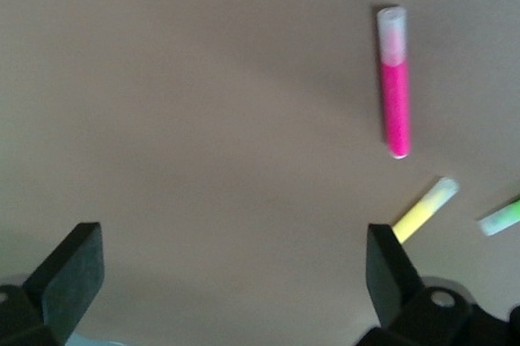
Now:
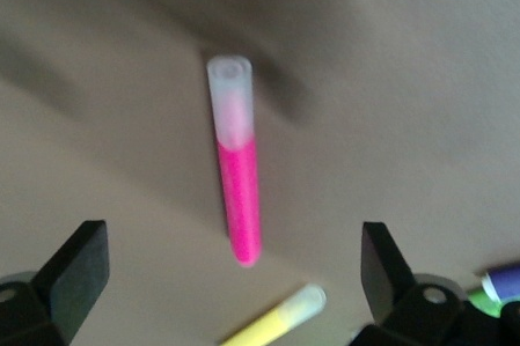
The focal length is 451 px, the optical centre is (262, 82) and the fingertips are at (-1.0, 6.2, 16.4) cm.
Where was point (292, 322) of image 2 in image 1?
[433, 209]
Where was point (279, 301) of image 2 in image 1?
[421, 195]
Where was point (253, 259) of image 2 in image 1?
[405, 152]
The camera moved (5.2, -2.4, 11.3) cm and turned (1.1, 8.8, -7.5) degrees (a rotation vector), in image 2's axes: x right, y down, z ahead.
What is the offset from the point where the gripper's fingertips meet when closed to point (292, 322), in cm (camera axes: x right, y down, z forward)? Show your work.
Same point in image 1: (433, 209)
Lens distortion: small
Corrected for the turn = (433, 209) rotated by (-1.1, -8.8, 7.5) degrees = (341, 229)
Shift in y = 229 − 322 = -93 px
Pixels from centre = 229 − 82 = 147 px
Depth = (focal length × move down − pixels from centre × move ahead) ÷ shift = (451 × (-2.4) − 147 × 11.3) ÷ (-93) = (-1082.4 − 1661.1) ÷ (-93) = -2743.5 ÷ (-93) = 29.5 cm
Right of the camera ≈ 2.0 cm
Down from the camera ≈ 15.9 cm
Offset = (right, down, depth) − fingertips = (2.0, 15.9, 29.5) − (-1.0, 6.2, 16.4) = (3.0, 9.7, 13.1) cm
Between the fingers? no
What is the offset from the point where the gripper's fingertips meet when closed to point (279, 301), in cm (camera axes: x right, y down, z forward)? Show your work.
Same point in image 1: (421, 195)
Lens distortion: small
Corrected for the turn = (421, 195) rotated by (-1.1, -8.8, 7.5) degrees = (332, 214)
Shift in y = 214 − 301 = -87 px
Pixels from centre = 214 − 82 = 132 px
Depth = (focal length × move down − pixels from centre × move ahead) ÷ shift = (451 × (-2.4) − 132 × 11.3) ÷ (-87) = (-1082.4 − 1491.6) ÷ (-87) = -2574 ÷ (-87) = 29.6 cm
Right of the camera ≈ 1.1 cm
Down from the camera ≈ 14.5 cm
Offset = (right, down, depth) − fingertips = (1.1, 14.5, 29.6) − (-1.0, 6.2, 16.4) = (2.1, 8.3, 13.2) cm
Between the fingers? no
